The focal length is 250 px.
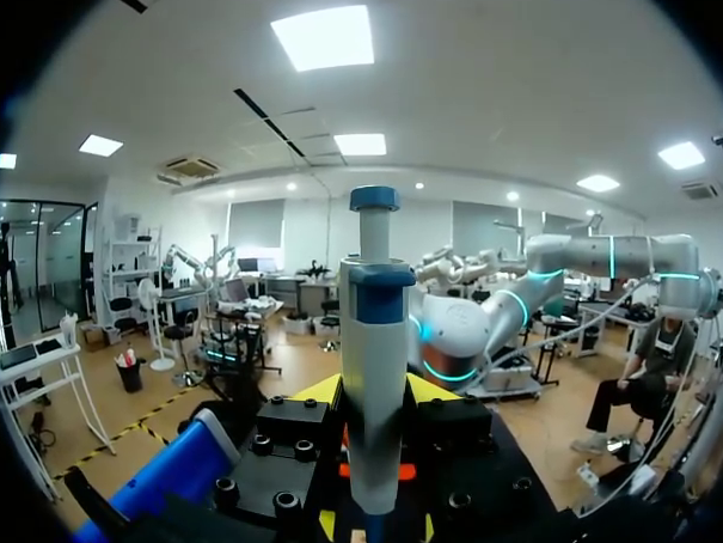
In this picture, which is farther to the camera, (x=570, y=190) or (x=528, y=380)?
(x=570, y=190)

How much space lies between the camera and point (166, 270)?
2211mm

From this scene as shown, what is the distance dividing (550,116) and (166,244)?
618.1 centimetres

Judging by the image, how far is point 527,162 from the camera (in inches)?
105.59

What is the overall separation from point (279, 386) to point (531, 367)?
2.321 metres

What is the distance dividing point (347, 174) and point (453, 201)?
2469 mm

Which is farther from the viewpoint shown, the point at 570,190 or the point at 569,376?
the point at 570,190

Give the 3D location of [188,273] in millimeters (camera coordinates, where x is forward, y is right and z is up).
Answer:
(4152, -3410, 0)

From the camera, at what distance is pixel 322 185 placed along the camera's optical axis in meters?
4.474

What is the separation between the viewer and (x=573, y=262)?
452 mm

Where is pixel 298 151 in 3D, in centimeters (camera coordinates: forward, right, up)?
(310.2, -86.7, 163.3)

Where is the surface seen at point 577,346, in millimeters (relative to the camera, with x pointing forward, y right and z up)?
(2807, 3427, -1154)

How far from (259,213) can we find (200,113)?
146.97 inches

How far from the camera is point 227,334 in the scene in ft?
8.045

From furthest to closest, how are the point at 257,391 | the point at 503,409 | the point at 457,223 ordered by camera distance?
the point at 457,223
the point at 503,409
the point at 257,391

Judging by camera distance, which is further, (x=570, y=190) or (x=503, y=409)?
(x=570, y=190)

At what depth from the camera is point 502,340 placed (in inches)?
16.85

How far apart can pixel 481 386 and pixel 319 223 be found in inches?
173.34

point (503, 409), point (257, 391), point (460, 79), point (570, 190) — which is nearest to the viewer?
point (257, 391)

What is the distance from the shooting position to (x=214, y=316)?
1.720 m

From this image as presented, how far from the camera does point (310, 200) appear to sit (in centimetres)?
530.1

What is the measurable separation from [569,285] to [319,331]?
5.099m

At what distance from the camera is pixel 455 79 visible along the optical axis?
4.785ft
